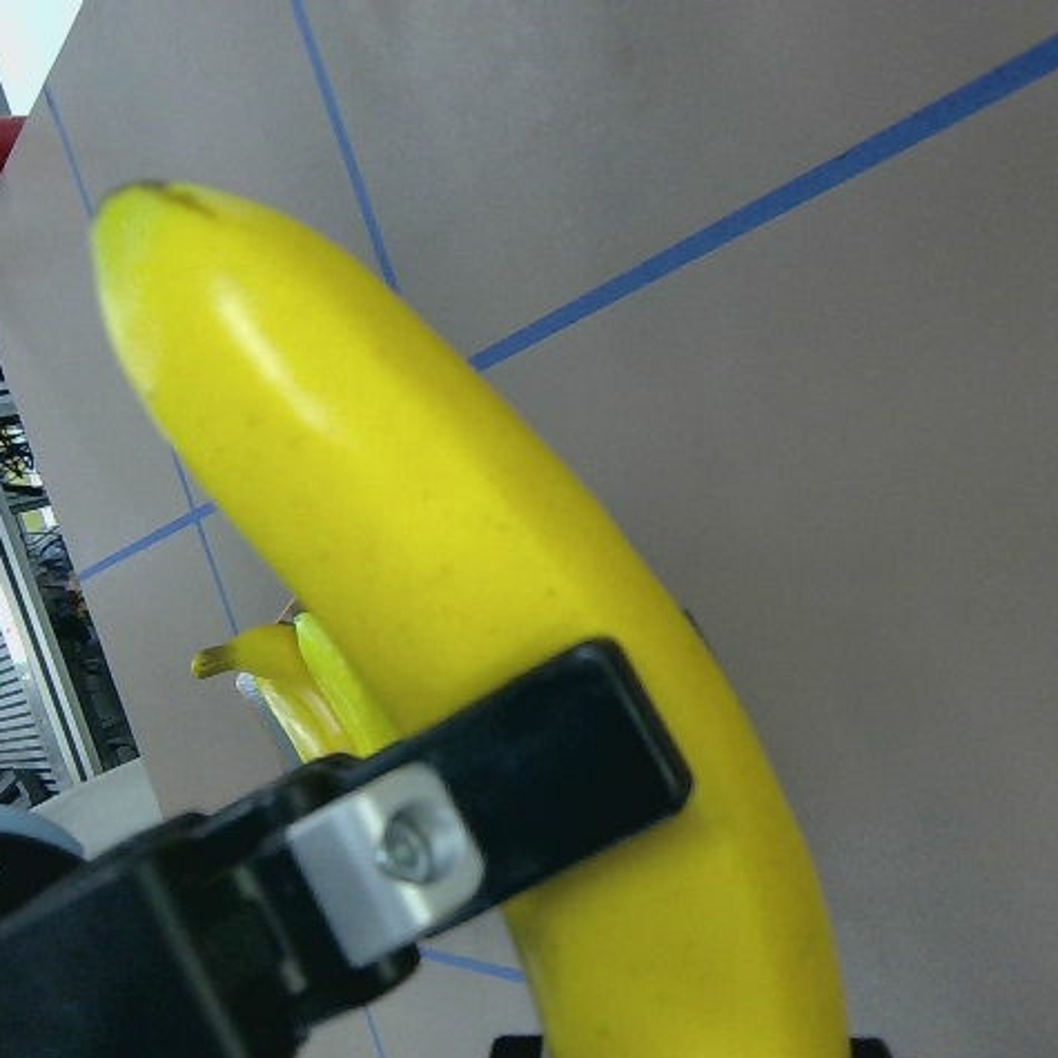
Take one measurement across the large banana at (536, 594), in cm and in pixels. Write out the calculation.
True size: about 3.5 cm
Edge pixels: (375, 695), (624, 540)
Apparent size = sqrt((624 - 375)^2 + (695 - 540)^2) = 293 px
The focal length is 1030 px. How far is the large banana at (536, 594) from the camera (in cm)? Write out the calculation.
Depth = focal length * true size / apparent size = 1030 * 3.5 / 293 = 12.3 cm
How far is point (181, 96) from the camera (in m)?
0.731
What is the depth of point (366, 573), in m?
0.117
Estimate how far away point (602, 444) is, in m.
0.524
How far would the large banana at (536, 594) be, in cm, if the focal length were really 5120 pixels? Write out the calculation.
Depth = focal length * true size / apparent size = 5120 * 3.5 / 293 = 61.2 cm
